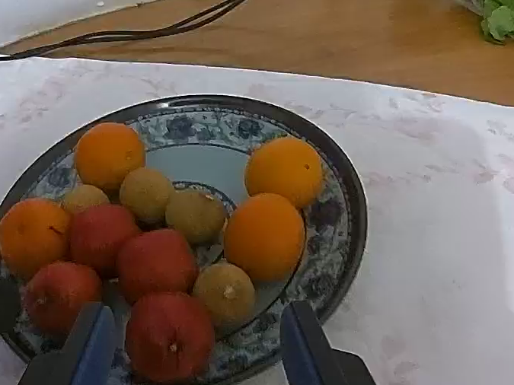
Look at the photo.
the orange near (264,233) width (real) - 0.031 m
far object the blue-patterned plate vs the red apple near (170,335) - the blue-patterned plate
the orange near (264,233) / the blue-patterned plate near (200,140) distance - 0.098 m
